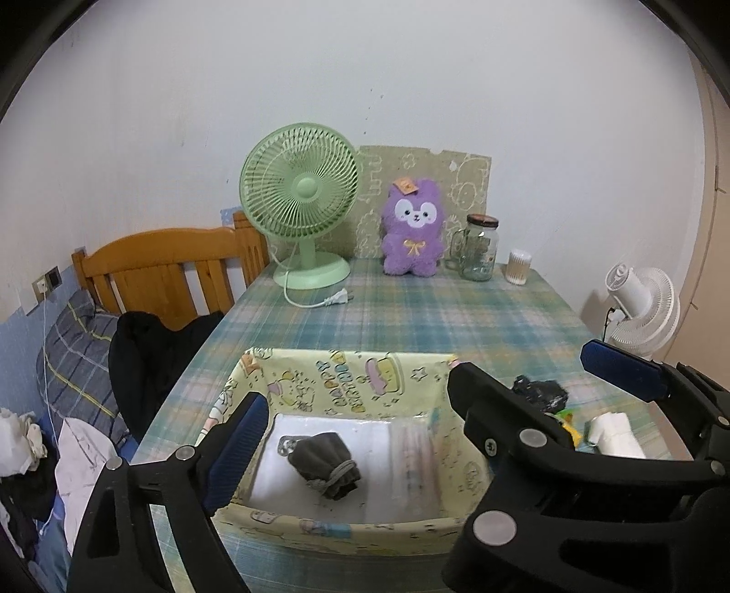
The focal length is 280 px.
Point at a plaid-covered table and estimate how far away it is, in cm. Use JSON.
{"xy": [409, 315], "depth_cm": 47.2}
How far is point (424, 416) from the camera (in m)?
0.27
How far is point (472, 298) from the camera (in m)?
0.53
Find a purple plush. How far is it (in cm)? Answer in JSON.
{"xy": [412, 228], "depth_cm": 55.8}
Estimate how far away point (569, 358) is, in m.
0.36
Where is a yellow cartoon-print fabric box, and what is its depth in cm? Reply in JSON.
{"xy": [346, 374], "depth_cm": 24.9}
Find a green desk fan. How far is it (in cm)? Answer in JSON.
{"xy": [301, 200], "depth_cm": 42.0}
